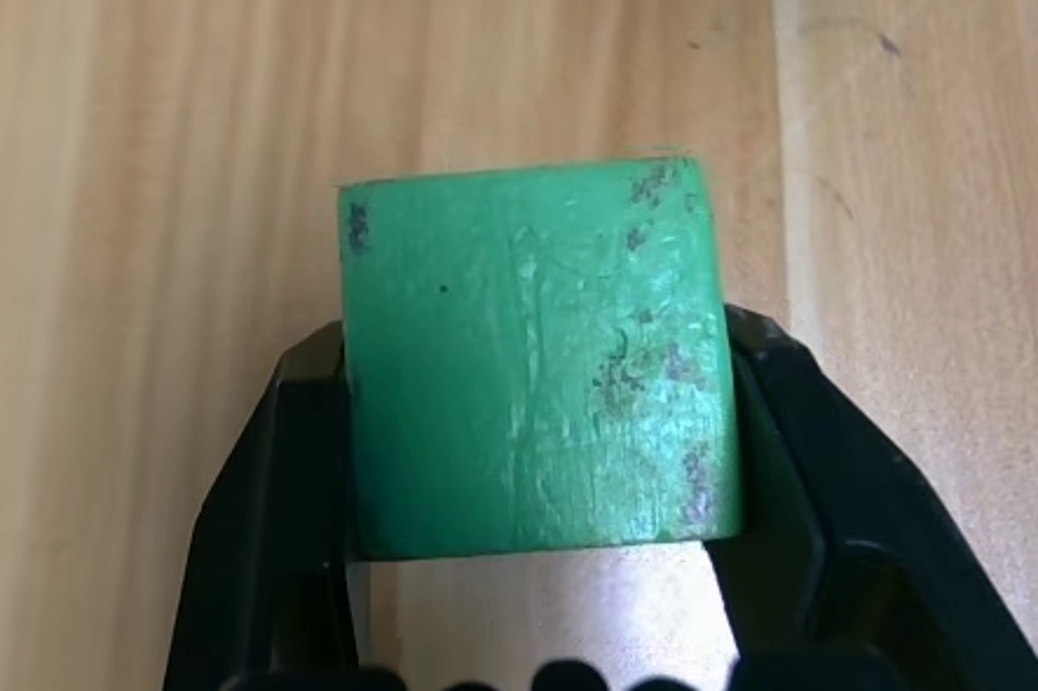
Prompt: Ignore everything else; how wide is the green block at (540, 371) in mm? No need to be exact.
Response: 40

